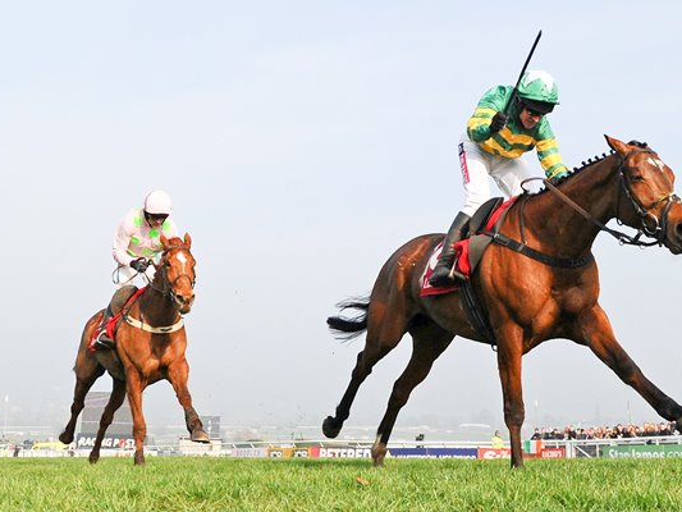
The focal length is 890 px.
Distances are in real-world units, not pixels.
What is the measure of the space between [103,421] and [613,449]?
498 inches

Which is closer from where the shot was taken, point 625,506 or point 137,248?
point 625,506

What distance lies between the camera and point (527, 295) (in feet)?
24.1

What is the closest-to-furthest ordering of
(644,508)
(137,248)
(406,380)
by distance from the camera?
1. (644,508)
2. (406,380)
3. (137,248)

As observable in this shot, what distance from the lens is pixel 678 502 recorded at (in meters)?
4.16

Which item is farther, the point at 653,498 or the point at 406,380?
the point at 406,380

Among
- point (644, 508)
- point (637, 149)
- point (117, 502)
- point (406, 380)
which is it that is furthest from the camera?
point (406, 380)

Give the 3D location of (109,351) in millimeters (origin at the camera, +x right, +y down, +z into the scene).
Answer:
(-3213, 1323, 12415)

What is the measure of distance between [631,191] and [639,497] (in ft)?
10.7

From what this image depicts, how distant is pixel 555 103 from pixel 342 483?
4269 millimetres

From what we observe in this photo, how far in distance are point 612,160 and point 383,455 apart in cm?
388

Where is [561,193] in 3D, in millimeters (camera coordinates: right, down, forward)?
(1909, -538, 7712)

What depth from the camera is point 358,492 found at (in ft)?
17.1

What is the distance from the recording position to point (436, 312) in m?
8.76

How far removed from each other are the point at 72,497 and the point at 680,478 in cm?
376

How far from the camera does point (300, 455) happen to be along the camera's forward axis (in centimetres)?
3046

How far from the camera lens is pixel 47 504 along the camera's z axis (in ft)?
16.6

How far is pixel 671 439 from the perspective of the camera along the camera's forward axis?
21529 mm

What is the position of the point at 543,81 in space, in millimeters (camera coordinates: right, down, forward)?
(1858, -1605, 8173)

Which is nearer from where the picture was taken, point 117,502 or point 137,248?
point 117,502

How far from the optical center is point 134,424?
10922 millimetres

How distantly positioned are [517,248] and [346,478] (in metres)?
2.56

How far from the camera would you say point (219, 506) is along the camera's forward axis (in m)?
5.12
